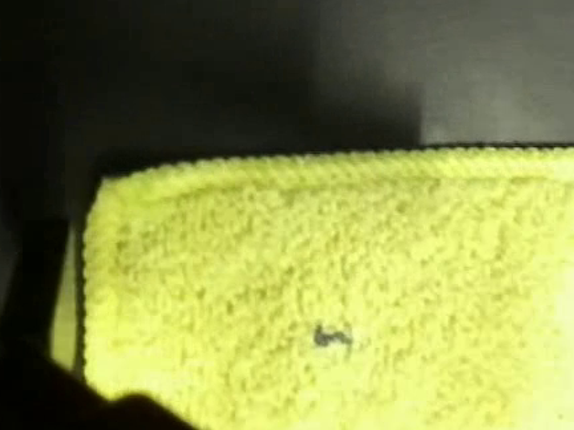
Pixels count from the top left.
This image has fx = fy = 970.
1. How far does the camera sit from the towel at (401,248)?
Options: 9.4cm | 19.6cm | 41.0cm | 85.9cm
19.6cm
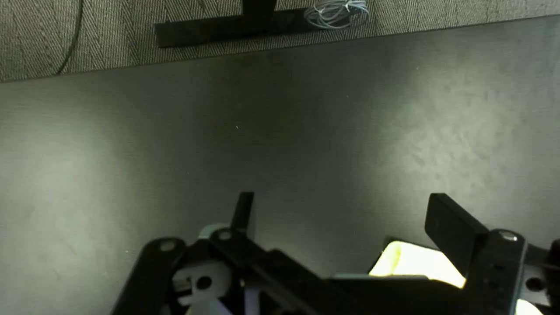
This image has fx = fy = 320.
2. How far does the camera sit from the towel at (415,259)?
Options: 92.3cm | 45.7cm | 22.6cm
45.7cm
